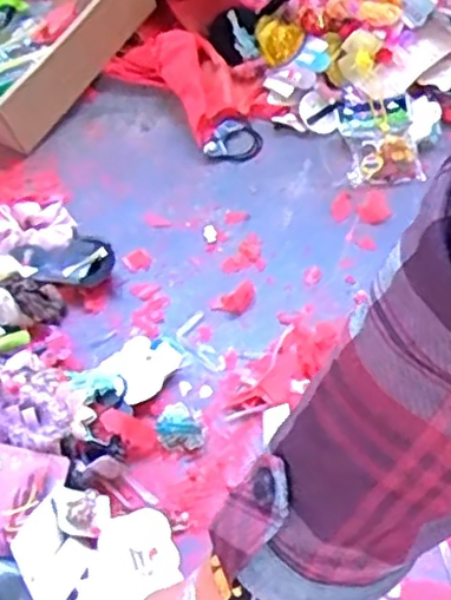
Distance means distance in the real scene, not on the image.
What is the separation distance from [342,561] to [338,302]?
1.308 feet

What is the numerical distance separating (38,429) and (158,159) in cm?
38.2

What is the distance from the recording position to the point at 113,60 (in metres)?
0.93

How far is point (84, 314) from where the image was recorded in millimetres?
733

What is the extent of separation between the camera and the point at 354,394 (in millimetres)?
306

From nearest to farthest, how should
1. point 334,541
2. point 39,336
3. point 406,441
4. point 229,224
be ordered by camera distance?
point 406,441 < point 334,541 < point 39,336 < point 229,224

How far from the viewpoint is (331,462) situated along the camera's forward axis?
1.048 feet

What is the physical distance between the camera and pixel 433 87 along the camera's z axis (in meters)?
0.85

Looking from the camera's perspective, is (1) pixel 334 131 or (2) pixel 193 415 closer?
(2) pixel 193 415

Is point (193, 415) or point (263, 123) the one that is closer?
point (193, 415)

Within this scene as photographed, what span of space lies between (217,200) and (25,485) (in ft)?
1.21

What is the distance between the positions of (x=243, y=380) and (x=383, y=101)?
1.234 ft

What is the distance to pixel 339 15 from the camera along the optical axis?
0.85 metres

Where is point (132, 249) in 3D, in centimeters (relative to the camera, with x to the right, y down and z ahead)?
(-9.4, -5.2, 77.5)

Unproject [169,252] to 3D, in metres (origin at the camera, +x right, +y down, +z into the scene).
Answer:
(-0.056, -0.048, 0.769)

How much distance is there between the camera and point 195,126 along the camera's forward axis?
0.85m

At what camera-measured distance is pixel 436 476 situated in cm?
29.8

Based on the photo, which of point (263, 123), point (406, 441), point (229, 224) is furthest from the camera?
point (263, 123)

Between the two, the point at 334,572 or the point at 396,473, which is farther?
the point at 334,572

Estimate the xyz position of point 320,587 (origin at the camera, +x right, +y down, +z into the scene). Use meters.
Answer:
(0.045, 0.135, 0.351)

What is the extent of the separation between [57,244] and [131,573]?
340mm

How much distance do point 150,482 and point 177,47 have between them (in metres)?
0.52

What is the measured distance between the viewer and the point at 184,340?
0.70 metres
